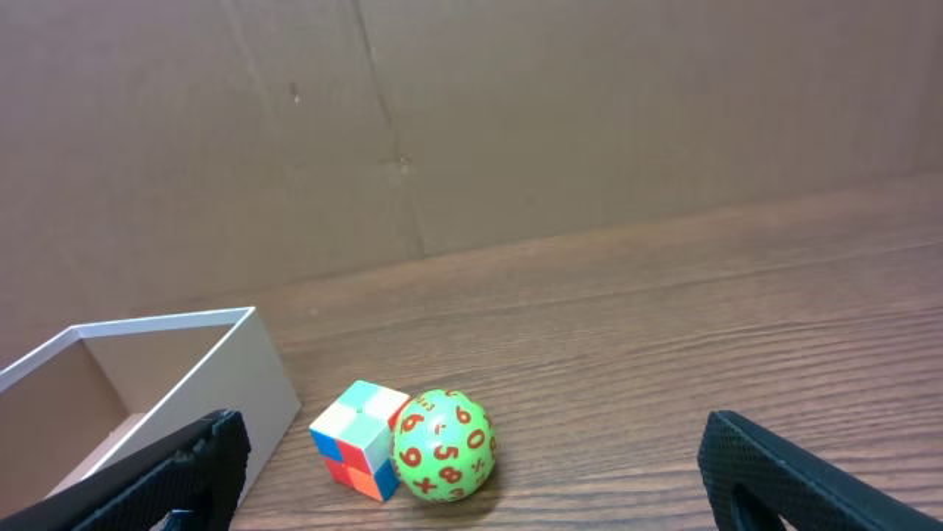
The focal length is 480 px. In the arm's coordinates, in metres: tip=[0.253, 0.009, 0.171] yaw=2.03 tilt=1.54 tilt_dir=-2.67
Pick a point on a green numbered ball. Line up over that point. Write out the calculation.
Green numbered ball: pixel (444, 434)
Spot straight below the gripper: below the picture
Gap right in the picture ~ -0.042 m
Gap up in the picture ~ 0.132 m
Picture right, in the arm's axes = (cos(yaw), sin(yaw)) = (cos(2.03), sin(2.03)) = (-0.443, 0.896)
Picture up, in the arm's axes = (-sin(yaw), cos(yaw)) = (-0.896, -0.443)
Move = gap right * picture right + gap up * picture up = -0.042 * (-0.443, 0.896) + 0.132 * (-0.896, -0.443) = (-0.100, -0.096) m
Target = tip + move = (0.253, 0.009) + (-0.100, -0.096) = (0.153, -0.087) m
Length of the move = sqrt((-0.100)**2 + (-0.096)**2) = 0.139 m
Lined up before the move (within 0.02 m)? 0.139 >= 0.02, so no
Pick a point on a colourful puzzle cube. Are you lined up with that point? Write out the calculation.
Colourful puzzle cube: pixel (351, 429)
Spot straight below the gripper: below the picture
Gap right in the picture ~ -0.105 m
Gap up in the picture ~ 0.155 m
Picture right, in the arm's axes = (cos(yaw), sin(yaw)) = (cos(2.03), sin(2.03)) = (-0.443, 0.896)
Picture up, in the arm's axes = (-sin(yaw), cos(yaw)) = (-0.896, -0.443)
Move = gap right * picture right + gap up * picture up = -0.105 * (-0.443, 0.896) + 0.155 * (-0.896, -0.443) = (-0.092, -0.163) m
Target = tip + move = (0.253, 0.009) + (-0.092, -0.163) = (0.161, -0.154) m
Length of the move = sqrt((-0.092)**2 + (-0.163)**2) = 0.187 m
Lined up (within 0.02 m)? 0.187 >= 0.02, so no
